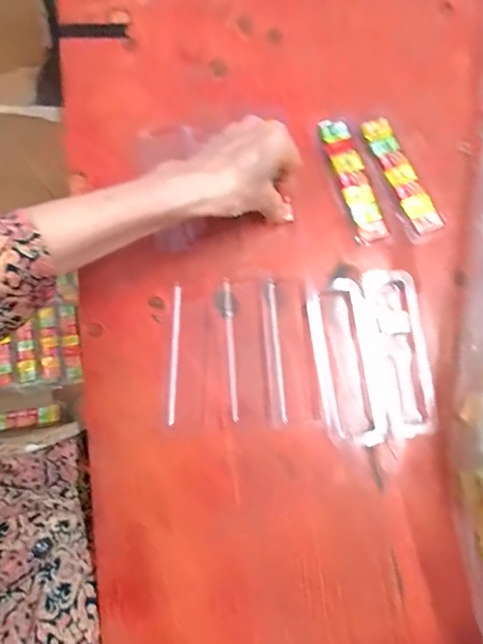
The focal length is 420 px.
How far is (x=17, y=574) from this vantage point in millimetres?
311

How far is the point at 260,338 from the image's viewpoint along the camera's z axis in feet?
1.18

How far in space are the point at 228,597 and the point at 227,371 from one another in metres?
0.17

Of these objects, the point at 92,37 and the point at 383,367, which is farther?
the point at 92,37

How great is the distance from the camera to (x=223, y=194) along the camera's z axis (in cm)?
28.8

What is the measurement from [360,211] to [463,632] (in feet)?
1.15

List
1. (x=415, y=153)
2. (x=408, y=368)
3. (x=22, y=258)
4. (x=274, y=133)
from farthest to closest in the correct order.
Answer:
(x=415, y=153)
(x=408, y=368)
(x=274, y=133)
(x=22, y=258)

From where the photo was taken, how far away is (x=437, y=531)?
0.33 meters

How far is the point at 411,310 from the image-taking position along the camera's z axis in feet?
1.20

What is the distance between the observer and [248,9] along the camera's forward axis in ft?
1.43

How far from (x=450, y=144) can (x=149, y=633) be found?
49.4cm

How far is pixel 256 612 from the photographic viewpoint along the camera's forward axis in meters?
0.31

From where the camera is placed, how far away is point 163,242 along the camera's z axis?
379mm

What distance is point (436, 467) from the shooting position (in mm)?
343

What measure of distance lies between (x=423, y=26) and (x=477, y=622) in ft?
1.77

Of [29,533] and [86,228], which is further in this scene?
[29,533]

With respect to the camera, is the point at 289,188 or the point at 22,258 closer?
the point at 22,258

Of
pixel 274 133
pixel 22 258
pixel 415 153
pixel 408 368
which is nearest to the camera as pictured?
pixel 22 258

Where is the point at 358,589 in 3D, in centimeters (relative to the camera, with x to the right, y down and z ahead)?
(9.2, 21.1, 32.4)

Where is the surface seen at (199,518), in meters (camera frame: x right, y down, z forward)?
(-0.033, 0.155, 0.326)

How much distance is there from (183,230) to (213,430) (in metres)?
0.18

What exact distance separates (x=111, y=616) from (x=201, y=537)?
88 mm

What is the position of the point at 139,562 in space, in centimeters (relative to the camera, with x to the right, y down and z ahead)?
(-7.9, 18.6, 31.7)
